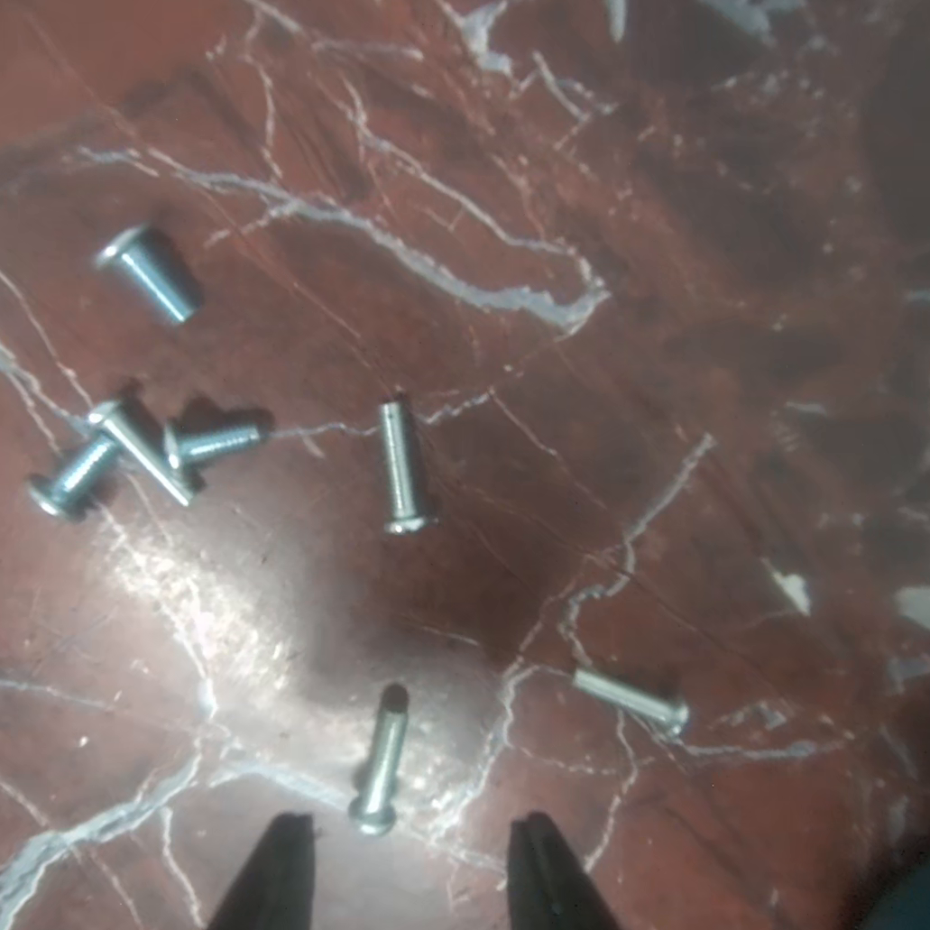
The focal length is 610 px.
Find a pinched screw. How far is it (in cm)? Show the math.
Position in the image: (371, 811)
Opposite edges: (366, 834), (407, 693)
Apparent size = sqrt((407 - 366)^2 + (834 - 693)^2) = 147 px
Real size: about 3.1 cm
Distance = focal length * real size / apparent size = 610 * 3.1 / 147 = 12.9 cm
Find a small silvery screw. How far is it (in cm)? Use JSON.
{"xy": [666, 713], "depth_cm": 11.8}
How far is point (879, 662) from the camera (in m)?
0.12
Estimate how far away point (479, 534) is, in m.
0.12
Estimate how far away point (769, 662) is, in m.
0.12
